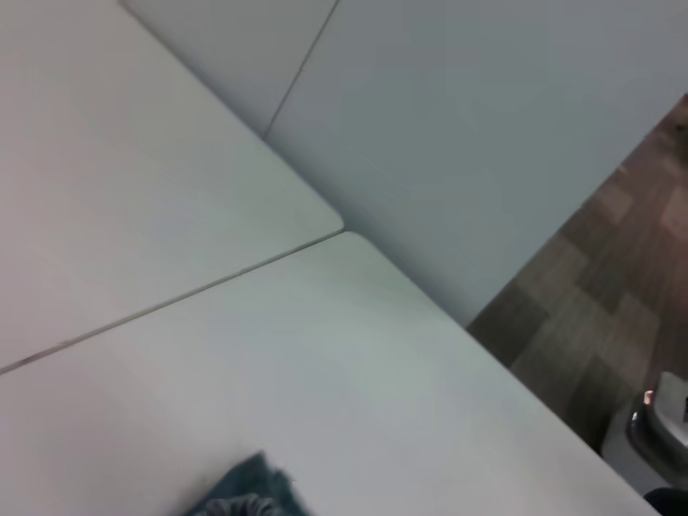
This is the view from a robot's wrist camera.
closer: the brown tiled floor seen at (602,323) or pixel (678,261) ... The brown tiled floor seen at (602,323).
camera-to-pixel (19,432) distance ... 427 mm.
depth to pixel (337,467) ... 543 mm.
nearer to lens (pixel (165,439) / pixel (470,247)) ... Pixel (165,439).
